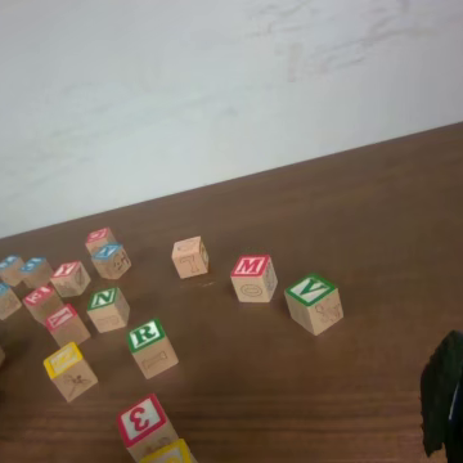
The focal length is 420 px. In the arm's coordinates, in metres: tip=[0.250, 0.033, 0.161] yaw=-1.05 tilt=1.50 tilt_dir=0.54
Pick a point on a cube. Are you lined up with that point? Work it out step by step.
Cube: pixel (255, 281)
Going straight down, the gripper lands: below the picture
Gap right in the picture ≈ 0.007 m
Gap up in the picture ≈ 0.232 m
Picture right, in the arm's axes = (cos(yaw), sin(yaw)) = (cos(-1.05), sin(-1.05)) = (0.498, -0.867)
Picture up, in the arm's axes = (-sin(yaw), cos(yaw)) = (0.867, 0.498)
Move = gap right × picture right + gap up × picture up = 0.007 × (0.498, -0.867) + 0.232 × (0.867, 0.498) = (0.205, 0.109) m
Target = tip + move = (0.250, 0.033) + (0.205, 0.109) = (0.455, 0.142) m
Length of the move = √(0.205² + 0.109²) = 0.232 m
Lined up (within 0.02 m)? 0.232 ≥ 0.02, so no
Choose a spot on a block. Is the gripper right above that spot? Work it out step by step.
Block: pixel (311, 296)
Going straight down, the gripper lands: below the picture
Gap right in the picture ≈ 0.046 m
Gap up in the picture ≈ 0.185 m
Picture right, in the arm's axes = (cos(yaw), sin(yaw)) = (cos(-1.05), sin(-1.05)) = (0.498, -0.867)
Picture up, in the arm's axes = (-sin(yaw), cos(yaw)) = (0.867, 0.498)
Move = gap right × picture right + gap up × picture up = 0.046 × (0.498, -0.867) + 0.185 × (0.867, 0.498) = (0.183, 0.052) m
Target = tip + move = (0.250, 0.033) + (0.183, 0.052) = (0.433, 0.085) m
Length of the move = √(0.183² + 0.052²) = 0.190 m
Lined up (within 0.02 m)? 0.190 ≥ 0.02, so no
